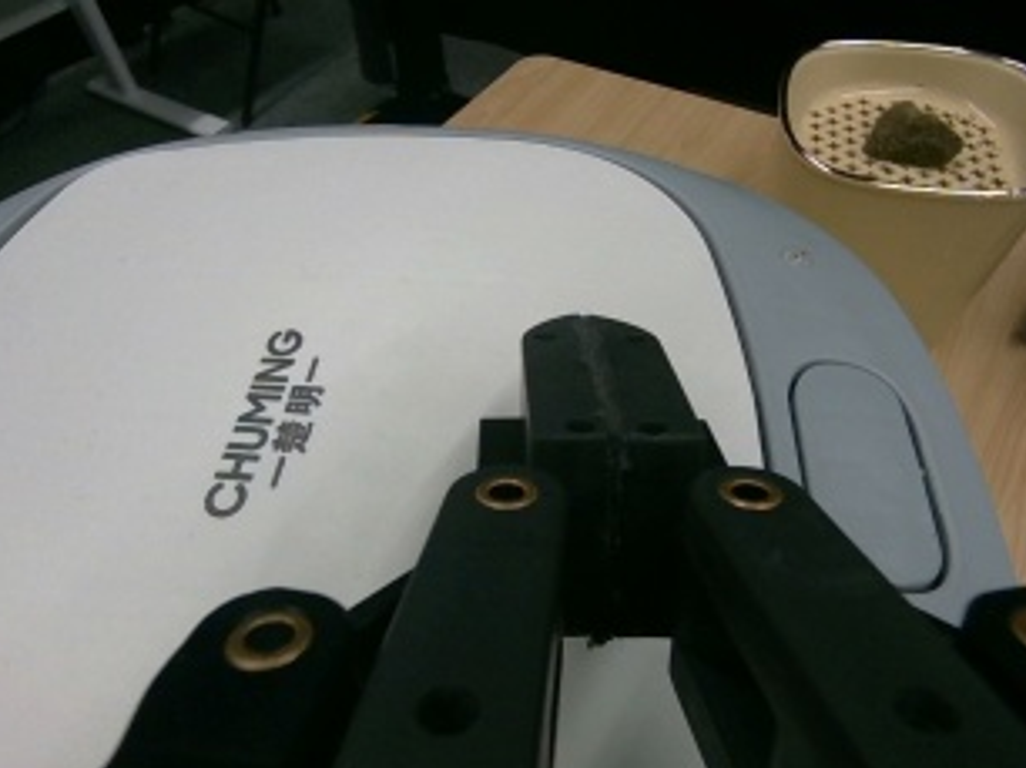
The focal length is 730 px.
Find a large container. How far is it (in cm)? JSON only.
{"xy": [930, 223], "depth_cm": 35.8}
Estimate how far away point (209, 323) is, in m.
0.135
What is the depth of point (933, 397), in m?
0.126
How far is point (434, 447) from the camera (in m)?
0.106
